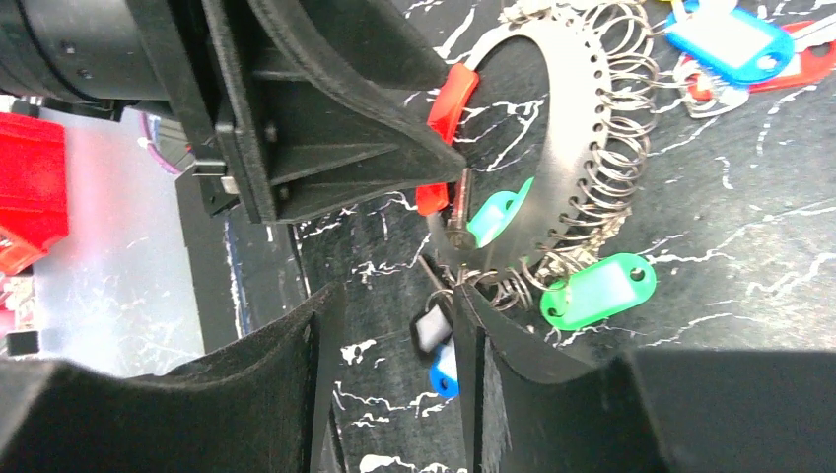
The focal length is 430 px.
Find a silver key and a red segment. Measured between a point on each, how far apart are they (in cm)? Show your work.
Silver key: at (813, 34), depth ≈ 15.1 cm
Red segment: at (33, 165), depth ≈ 50.1 cm
Gap in the image plane ≈ 59.8 cm
Depth gap = 50.1 - 15.1 = 35.0 cm
Distance = sqrt(gap in the image plane^2 + depth gap^2) = sqrt(59.8^2 + 35.0^2) = 69.3 cm
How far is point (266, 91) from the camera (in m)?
0.131
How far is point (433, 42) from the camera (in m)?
0.239
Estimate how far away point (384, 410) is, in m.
0.243
